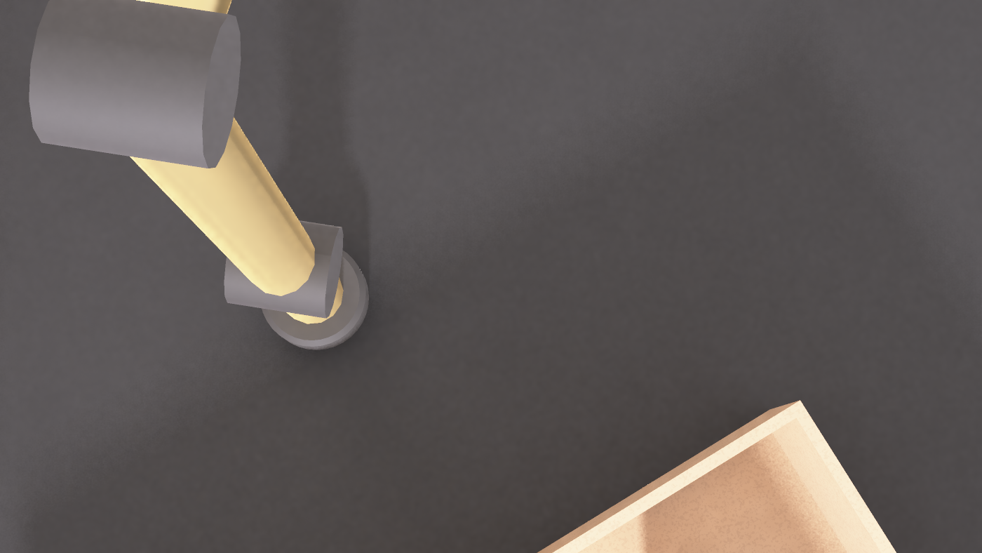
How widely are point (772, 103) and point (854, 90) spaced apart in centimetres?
6.1

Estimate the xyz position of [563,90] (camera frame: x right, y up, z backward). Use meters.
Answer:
(0.054, 0.137, -1.191)

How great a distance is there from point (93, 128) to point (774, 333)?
0.693m

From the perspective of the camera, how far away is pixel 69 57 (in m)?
0.563

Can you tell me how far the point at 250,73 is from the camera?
3.919 feet

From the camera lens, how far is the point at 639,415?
1159 millimetres

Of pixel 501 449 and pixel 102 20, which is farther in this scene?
pixel 501 449

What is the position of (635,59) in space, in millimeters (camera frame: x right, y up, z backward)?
(107, 160, -1193)

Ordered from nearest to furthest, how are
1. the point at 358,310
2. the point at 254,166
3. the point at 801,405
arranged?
the point at 254,166, the point at 801,405, the point at 358,310

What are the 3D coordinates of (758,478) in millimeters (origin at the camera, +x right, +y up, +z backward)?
(190, -144, -1149)

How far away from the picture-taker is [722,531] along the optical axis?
1.145 meters

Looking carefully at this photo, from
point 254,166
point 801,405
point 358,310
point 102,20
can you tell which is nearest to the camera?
point 102,20

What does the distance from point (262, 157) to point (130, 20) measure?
0.619 m

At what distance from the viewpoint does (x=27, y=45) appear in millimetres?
1199

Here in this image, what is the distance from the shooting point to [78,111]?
568 millimetres

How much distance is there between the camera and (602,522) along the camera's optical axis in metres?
1.031

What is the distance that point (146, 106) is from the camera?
22.22 inches

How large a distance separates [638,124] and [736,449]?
10.76 inches

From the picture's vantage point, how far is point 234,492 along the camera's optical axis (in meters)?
1.154

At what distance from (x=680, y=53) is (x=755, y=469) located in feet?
1.013

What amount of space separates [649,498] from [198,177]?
469mm

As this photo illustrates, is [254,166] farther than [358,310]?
No
